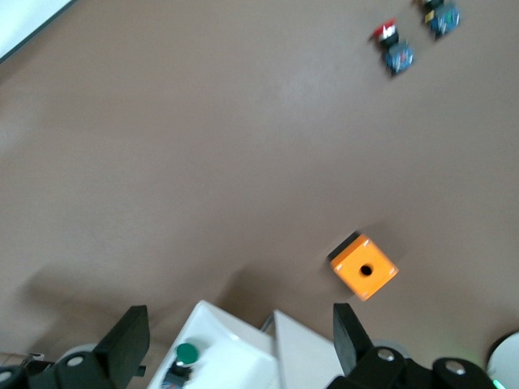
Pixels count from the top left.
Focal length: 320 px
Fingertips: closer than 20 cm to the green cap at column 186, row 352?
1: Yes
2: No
2: No
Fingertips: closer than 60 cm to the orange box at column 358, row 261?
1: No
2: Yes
2: Yes
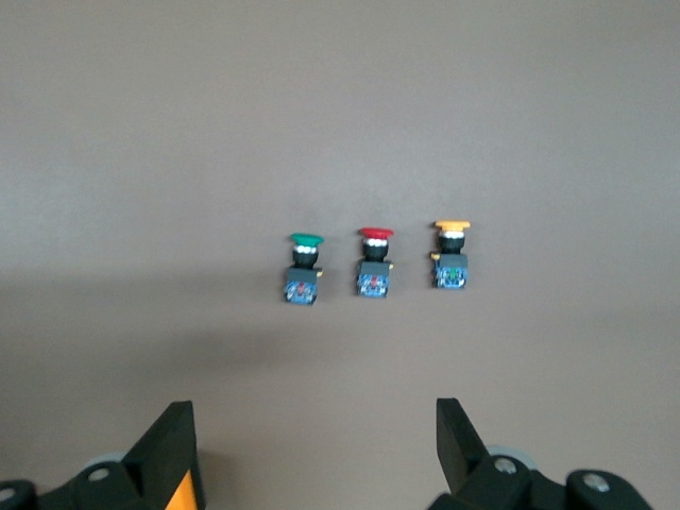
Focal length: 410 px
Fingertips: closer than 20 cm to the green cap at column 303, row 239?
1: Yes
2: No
2: No
